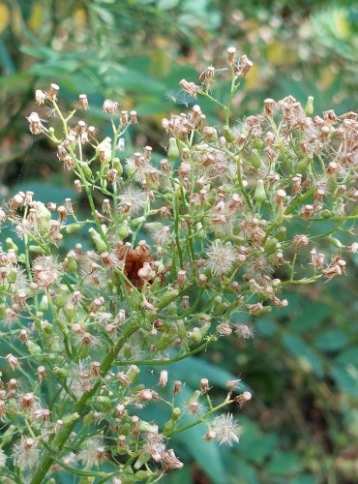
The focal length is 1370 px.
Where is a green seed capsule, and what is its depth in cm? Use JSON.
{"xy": [43, 217], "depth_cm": 26.6}
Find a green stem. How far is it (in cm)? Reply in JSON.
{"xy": [167, 361], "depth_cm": 25.9}
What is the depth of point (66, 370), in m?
0.26
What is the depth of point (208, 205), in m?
0.26
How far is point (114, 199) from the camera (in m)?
0.27
